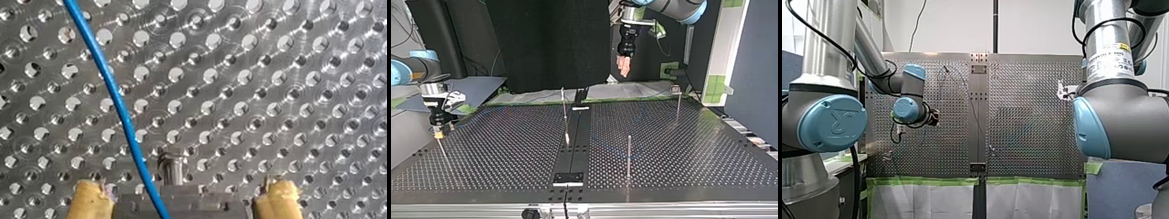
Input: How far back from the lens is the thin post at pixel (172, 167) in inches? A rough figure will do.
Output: 10
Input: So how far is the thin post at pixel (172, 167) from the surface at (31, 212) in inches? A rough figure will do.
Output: 4
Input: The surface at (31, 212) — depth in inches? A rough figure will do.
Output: 11
